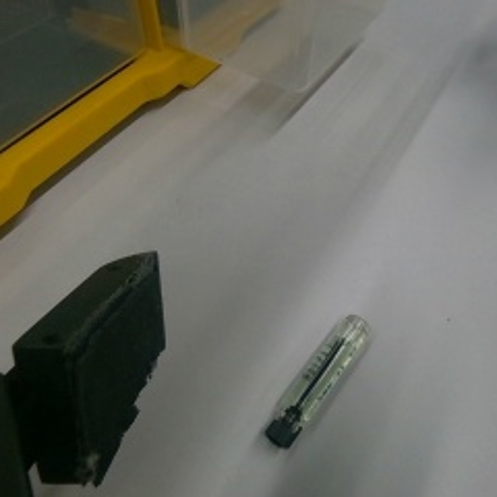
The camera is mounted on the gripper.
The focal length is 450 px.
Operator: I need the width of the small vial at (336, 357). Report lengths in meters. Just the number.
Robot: 0.012
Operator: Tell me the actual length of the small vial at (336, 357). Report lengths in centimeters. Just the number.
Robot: 5.3
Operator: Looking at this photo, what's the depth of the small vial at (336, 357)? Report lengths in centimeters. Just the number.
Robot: 15.5
